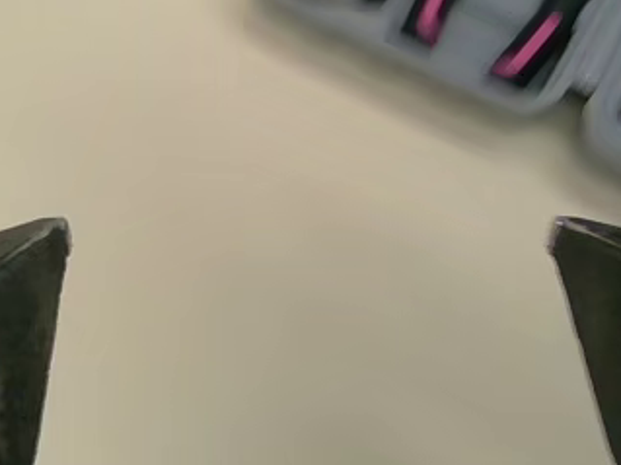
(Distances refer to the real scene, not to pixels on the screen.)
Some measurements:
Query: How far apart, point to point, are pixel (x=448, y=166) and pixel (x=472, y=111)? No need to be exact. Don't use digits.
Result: one inch
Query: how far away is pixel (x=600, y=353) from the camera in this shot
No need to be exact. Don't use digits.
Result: four inches
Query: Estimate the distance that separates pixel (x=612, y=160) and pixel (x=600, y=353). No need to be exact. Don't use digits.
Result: seven inches
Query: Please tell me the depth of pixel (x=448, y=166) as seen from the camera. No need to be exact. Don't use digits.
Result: ten inches
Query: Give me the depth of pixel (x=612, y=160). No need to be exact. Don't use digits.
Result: ten inches
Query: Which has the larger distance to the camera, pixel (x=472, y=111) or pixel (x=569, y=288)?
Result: pixel (x=472, y=111)
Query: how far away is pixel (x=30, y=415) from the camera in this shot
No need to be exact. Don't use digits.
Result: three inches
